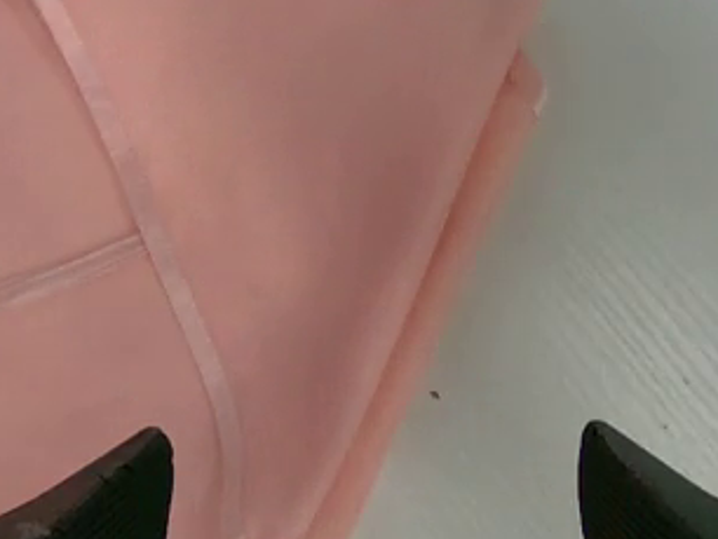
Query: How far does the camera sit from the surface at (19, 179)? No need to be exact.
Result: 31 cm
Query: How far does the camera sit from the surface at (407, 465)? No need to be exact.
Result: 30 cm
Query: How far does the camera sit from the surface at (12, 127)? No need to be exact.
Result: 31 cm
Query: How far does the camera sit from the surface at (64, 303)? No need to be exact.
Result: 31 cm
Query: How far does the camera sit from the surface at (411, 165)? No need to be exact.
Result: 30 cm
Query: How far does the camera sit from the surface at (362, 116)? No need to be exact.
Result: 30 cm
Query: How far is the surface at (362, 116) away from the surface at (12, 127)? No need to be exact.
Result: 12 cm
